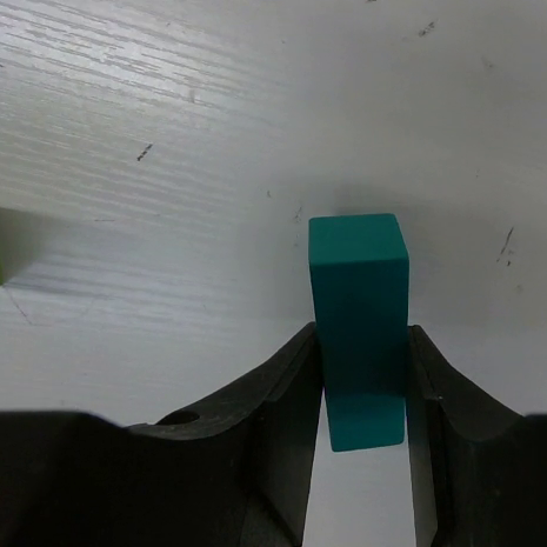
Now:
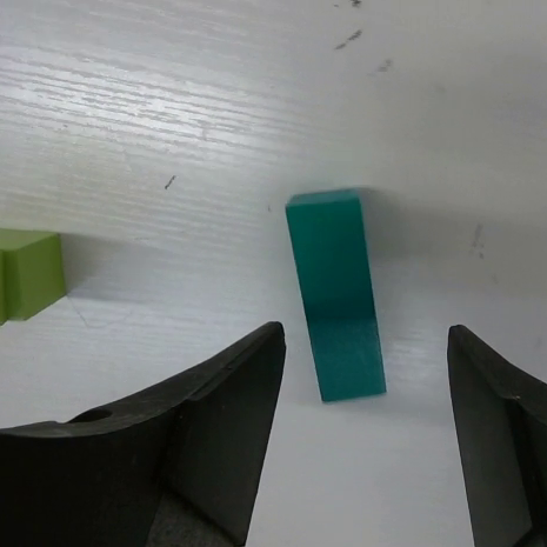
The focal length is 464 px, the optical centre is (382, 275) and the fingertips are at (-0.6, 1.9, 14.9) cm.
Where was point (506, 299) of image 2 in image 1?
[531, 319]
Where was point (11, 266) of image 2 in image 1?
out of view
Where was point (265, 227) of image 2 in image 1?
[262, 216]
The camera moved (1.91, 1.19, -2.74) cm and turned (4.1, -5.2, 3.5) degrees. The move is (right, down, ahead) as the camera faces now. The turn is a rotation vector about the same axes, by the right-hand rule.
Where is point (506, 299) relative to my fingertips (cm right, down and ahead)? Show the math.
In image 1: (531, 319)
Lens distortion: small
With the camera's turn undone = (531, 319) rotated by (-4.1, 5.2, -3.5) degrees = (584, 344)
Disparity in x = 584 − 506 = 78 px
Pixels from centre = 584 − 382 = 202 px
Depth = (focal length × move right − pixels from centre × move ahead) ÷ disparity = (464 × 1.91 − 202 × (-2.74)) ÷ 78 = (886.24 − (-553.48)) ÷ 78 = 1439.72 ÷ 78 = 18.5 cm
Right of the camera = (x − centre x) × depth ÷ focal length = (506 − 382) × 18.5 ÷ 464 = 4.9 cm
Down from the camera = (y − centre y) × depth ÷ focal length = (299 − 275) × 18.5 ÷ 464 = 1.0 cm
Offset = (right, down, depth) − fingertips = (4.9, 1.0, 18.5) − (-0.6, 1.9, 14.9) = (5.5, -0.9, 3.6) cm
Between the fingers? no
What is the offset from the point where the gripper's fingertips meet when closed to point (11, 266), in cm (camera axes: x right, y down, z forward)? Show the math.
In image 1: out of view, so can't triangulate
Depth by eye ≈ 14.6 cm
Right of the camera ≈ -11.9 cm
Down from the camera ≈ -0.3 cm
Offset = (right, down, depth) − fingertips = (-11.9, -0.3, 14.6) − (-0.6, 1.9, 14.9) = (-11.3, -2.2, -0.3) cm
Between the fingers? no
